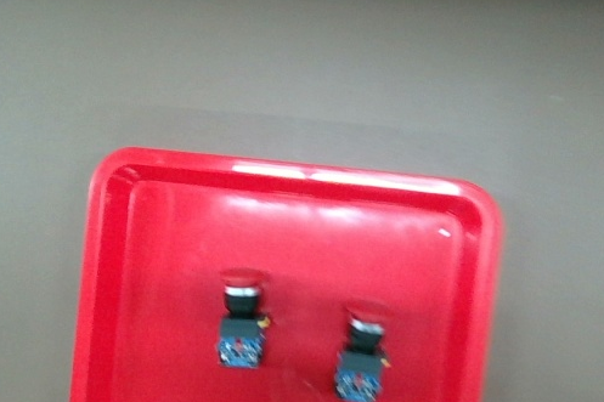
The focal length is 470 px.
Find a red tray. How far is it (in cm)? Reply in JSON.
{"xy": [405, 242], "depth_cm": 39.2}
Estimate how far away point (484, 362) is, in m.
0.364
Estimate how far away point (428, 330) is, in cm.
39.4
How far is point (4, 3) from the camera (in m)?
0.412
